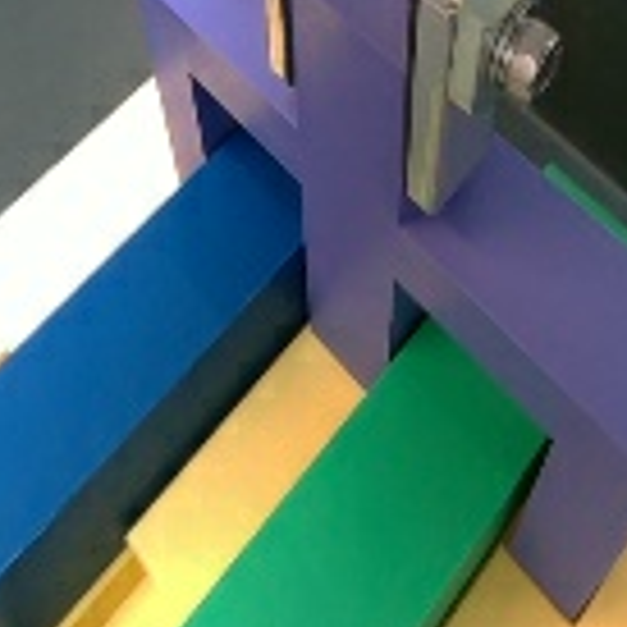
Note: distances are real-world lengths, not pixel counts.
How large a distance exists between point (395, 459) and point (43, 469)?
0.278 feet

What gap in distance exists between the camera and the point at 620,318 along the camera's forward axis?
141mm

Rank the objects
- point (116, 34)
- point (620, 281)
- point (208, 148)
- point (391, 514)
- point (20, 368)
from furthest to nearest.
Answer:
point (116, 34) > point (208, 148) > point (20, 368) > point (391, 514) > point (620, 281)

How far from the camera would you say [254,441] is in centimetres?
20.2

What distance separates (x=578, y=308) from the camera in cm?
14.3

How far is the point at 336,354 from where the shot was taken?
20.8cm

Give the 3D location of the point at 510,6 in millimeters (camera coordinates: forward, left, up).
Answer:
(108, -31, 36)

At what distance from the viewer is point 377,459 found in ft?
0.562

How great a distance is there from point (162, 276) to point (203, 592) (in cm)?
6.3

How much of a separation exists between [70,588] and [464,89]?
0.468ft

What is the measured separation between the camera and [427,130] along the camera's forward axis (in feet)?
0.420

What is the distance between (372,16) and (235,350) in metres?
0.087

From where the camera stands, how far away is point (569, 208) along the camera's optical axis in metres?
0.152

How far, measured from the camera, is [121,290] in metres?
0.193

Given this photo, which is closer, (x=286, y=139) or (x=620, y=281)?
(x=620, y=281)

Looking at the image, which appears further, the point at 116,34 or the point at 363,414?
the point at 116,34

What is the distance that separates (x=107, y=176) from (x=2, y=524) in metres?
0.103

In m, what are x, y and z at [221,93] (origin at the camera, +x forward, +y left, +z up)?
(0.181, 0.023, 0.042)

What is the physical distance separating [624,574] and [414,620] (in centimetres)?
6.3

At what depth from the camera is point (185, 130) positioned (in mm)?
214

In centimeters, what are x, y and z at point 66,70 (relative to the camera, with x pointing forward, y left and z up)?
(33.9, 11.8, 8.7)

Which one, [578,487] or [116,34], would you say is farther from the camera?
[116,34]

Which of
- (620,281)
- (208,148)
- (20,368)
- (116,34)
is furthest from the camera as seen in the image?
(116,34)
